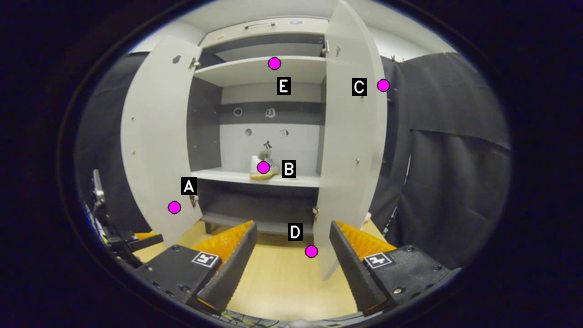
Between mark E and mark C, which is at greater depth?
mark E
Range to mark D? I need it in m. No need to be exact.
roughly 0.48 m
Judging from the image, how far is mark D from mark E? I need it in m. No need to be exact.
roughly 0.80 m
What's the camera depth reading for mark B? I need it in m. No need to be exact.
roughly 0.43 m
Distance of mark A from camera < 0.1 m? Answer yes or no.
no
